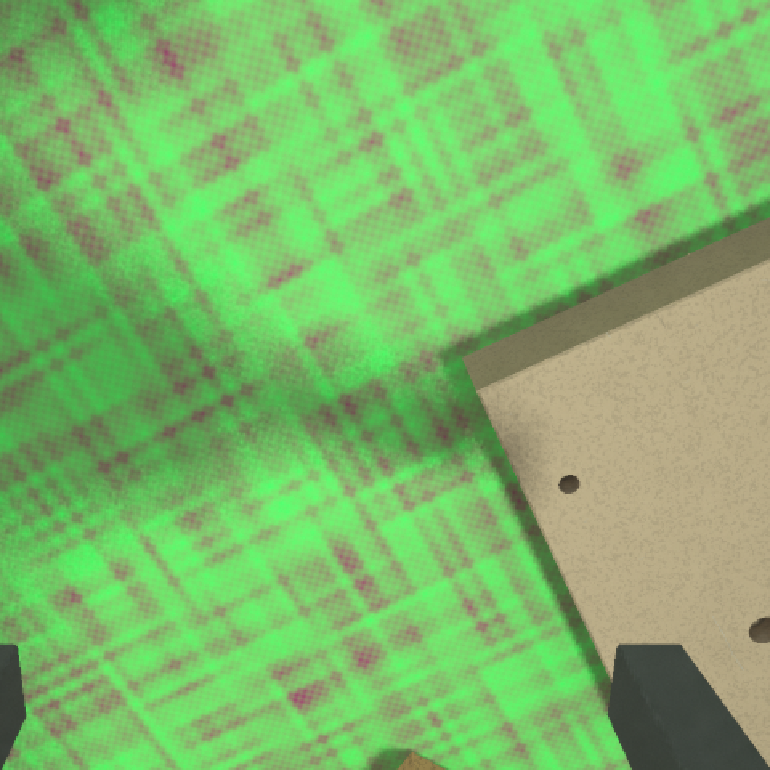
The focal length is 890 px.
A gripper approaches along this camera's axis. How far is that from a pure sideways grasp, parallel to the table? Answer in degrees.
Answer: 70°
